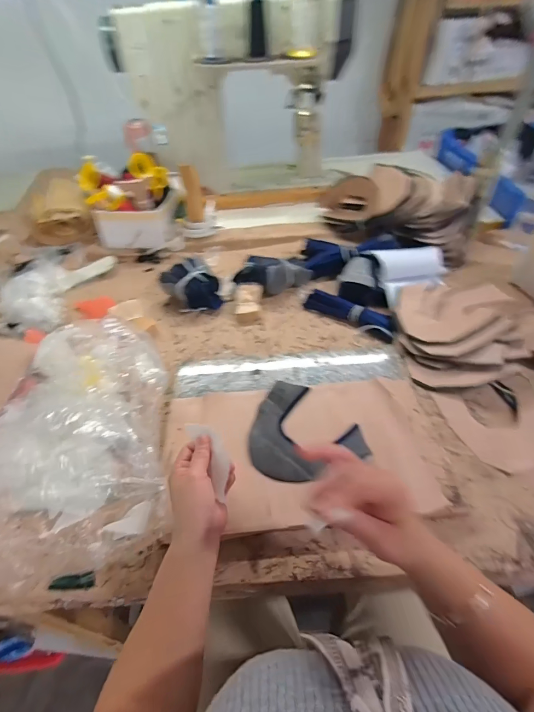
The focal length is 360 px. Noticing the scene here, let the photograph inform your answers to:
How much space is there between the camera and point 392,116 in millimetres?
2094

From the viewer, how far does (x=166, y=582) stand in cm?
35.5

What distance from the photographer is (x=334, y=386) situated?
598 mm

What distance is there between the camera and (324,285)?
802mm

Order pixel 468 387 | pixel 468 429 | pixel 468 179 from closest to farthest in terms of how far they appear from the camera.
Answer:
pixel 468 429 < pixel 468 387 < pixel 468 179

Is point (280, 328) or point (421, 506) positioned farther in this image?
point (280, 328)

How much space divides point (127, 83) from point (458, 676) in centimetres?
123.6

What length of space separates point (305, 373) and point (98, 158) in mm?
873

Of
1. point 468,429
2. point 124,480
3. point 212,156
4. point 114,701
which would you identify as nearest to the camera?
point 114,701

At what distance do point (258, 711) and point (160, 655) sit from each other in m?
0.14

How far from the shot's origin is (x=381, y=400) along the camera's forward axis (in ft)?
1.85

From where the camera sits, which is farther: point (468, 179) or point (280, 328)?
point (468, 179)

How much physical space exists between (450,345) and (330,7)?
843mm

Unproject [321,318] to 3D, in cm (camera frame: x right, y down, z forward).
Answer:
(10.9, -7.5, 72.8)

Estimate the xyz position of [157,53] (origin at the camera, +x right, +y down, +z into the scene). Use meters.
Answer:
(-0.268, -0.733, 0.868)

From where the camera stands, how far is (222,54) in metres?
0.83

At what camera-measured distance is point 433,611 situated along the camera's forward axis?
33.8cm

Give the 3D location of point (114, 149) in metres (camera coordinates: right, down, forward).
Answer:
(-0.427, -0.574, 0.987)

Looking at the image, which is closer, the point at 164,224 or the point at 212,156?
the point at 164,224

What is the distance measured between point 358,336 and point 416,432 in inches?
8.85

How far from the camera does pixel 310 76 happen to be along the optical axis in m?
0.93

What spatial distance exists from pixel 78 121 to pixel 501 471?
1206 mm

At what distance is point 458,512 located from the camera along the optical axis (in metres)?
0.46
